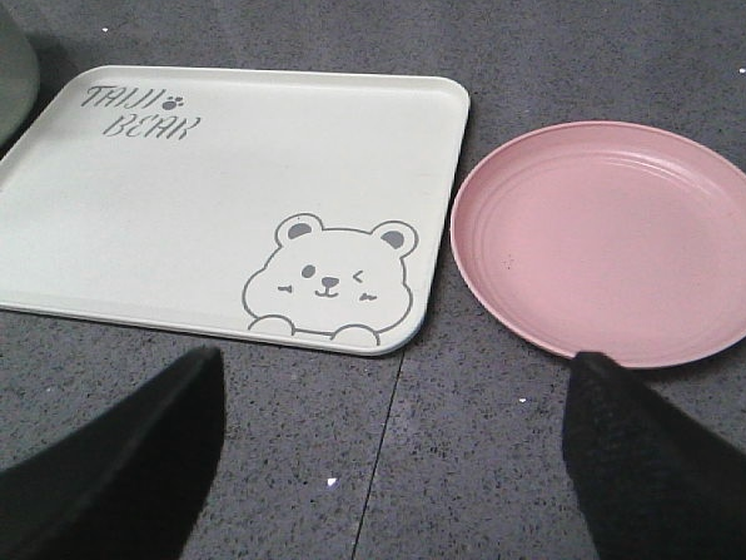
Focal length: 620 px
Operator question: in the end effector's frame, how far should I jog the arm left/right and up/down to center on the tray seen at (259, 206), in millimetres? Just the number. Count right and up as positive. [-101, -71]
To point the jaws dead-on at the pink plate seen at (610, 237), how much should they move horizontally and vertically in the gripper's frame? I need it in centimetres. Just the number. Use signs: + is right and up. [14.1, -7.4]
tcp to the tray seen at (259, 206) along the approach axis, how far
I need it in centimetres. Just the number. 34.2
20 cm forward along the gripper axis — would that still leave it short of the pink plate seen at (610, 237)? Yes
